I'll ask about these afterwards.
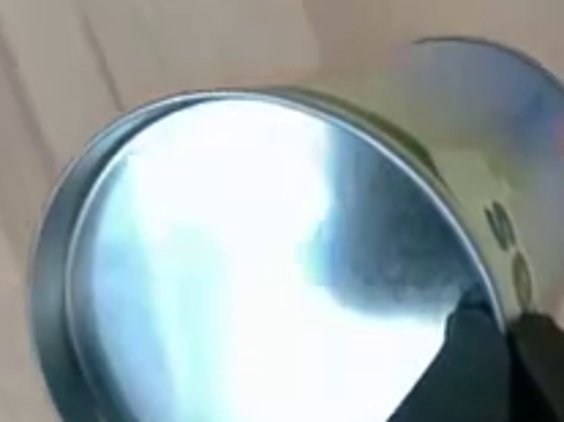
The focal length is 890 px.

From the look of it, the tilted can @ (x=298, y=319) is 11.9 centimetres from the camera.
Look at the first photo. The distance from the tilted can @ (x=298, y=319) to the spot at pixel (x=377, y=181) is 2.3 centimetres.
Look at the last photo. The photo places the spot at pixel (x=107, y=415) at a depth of 12.7 centimetres.
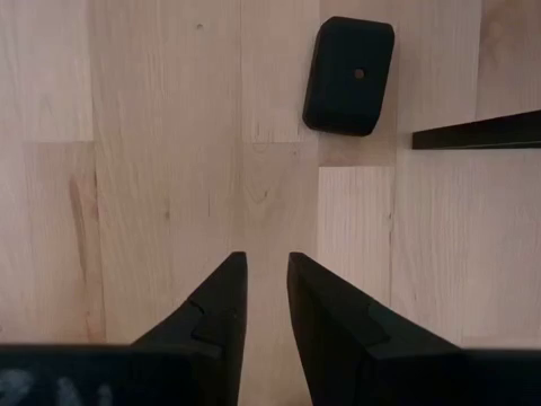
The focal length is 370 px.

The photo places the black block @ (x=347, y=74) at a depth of 20.3 centimetres.
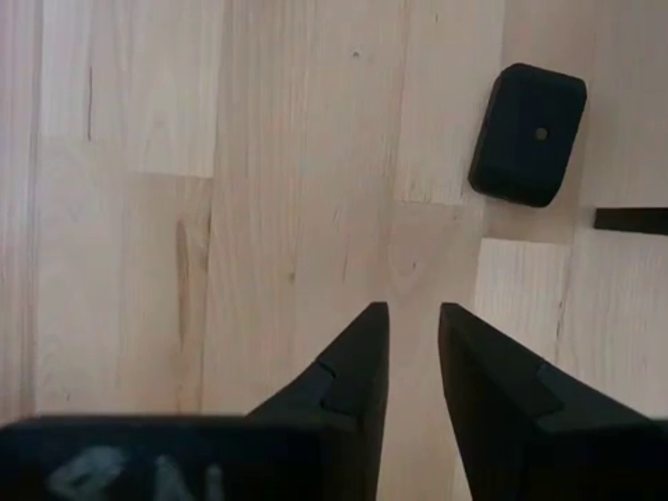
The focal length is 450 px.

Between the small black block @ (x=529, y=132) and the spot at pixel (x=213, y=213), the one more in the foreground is the small black block @ (x=529, y=132).
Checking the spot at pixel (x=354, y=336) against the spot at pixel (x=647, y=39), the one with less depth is the spot at pixel (x=354, y=336).
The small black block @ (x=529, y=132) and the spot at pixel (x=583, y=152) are 4.4 centimetres apart.
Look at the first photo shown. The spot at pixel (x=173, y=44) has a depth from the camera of 29.1 centimetres.
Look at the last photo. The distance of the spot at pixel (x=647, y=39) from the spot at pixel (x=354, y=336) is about 23.4 centimetres.
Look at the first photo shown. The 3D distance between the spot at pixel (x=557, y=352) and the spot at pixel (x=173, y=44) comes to 22.5 centimetres.
